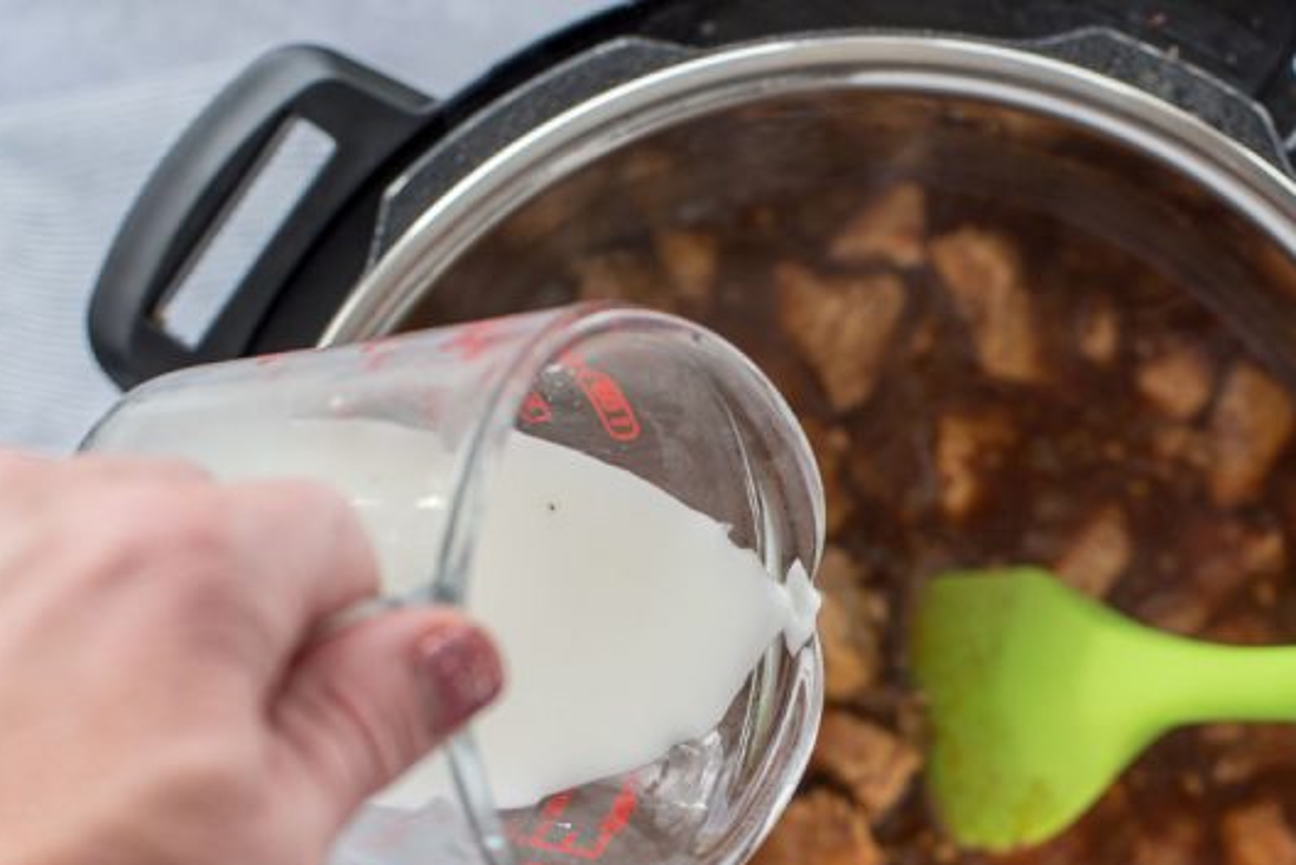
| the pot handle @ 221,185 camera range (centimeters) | 46.3 |
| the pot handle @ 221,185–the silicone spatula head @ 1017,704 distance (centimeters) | 18.8 |
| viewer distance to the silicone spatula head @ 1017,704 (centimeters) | 53.7 |
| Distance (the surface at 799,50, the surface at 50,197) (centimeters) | 19.6 |
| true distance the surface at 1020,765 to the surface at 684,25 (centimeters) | 16.3 |
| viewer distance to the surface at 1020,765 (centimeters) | 53.7 |
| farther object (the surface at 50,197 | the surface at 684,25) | surface at 50,197 |
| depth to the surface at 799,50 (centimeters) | 47.3 |
